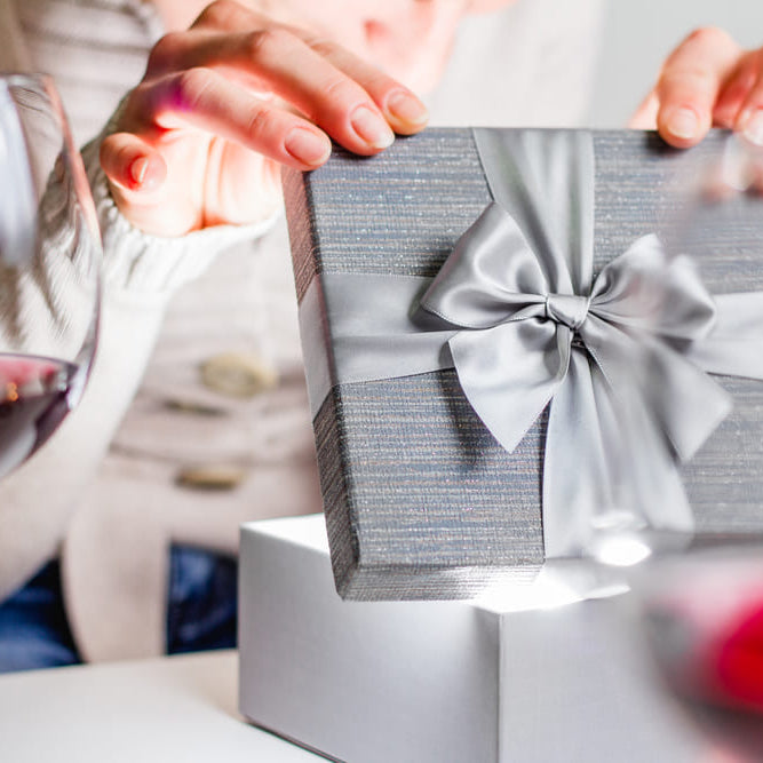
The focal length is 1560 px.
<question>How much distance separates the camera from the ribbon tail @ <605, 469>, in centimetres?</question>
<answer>~46.1cm</answer>
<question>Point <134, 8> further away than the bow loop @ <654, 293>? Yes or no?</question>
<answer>Yes</answer>
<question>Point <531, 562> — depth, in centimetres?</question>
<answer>~44.9cm</answer>
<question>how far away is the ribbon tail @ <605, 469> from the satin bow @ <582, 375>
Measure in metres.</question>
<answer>~0.030m</answer>
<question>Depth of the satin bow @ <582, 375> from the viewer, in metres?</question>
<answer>~0.470m</answer>
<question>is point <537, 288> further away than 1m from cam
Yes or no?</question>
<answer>No</answer>
